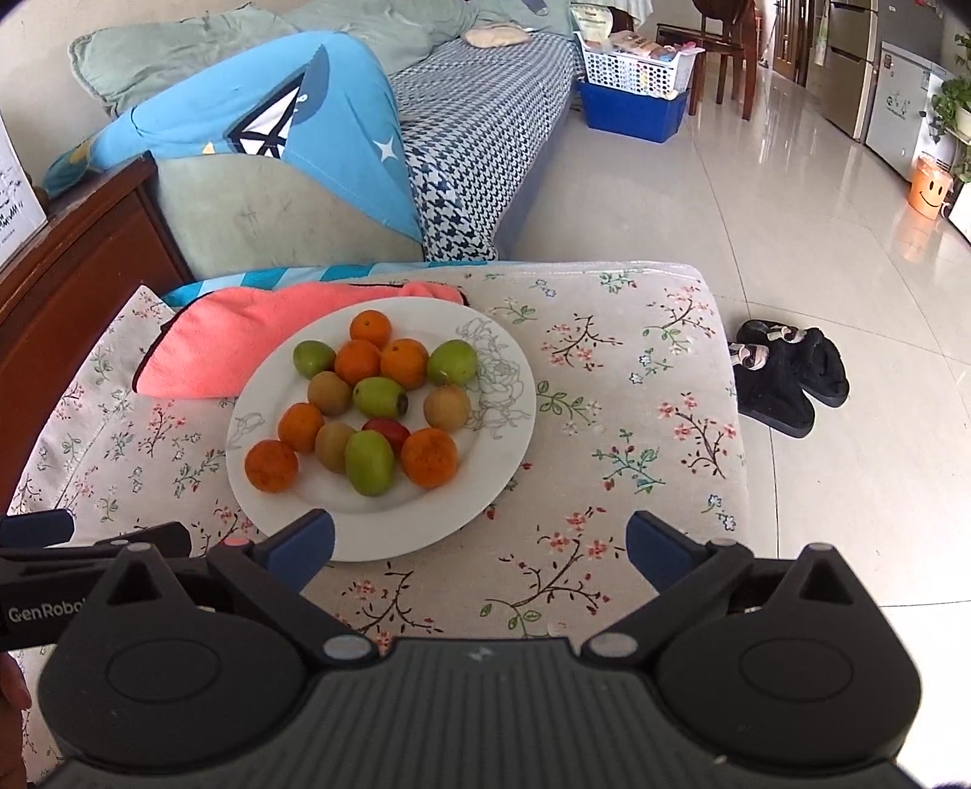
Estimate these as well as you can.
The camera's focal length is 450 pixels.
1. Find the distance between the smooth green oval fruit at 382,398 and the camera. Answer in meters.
around 0.266 m
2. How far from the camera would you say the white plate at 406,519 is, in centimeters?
around 23.3 cm
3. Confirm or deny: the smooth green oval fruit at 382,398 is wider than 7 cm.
no
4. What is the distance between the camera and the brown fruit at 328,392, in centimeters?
around 27.6 cm
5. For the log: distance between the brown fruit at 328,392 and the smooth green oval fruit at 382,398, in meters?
around 0.039 m
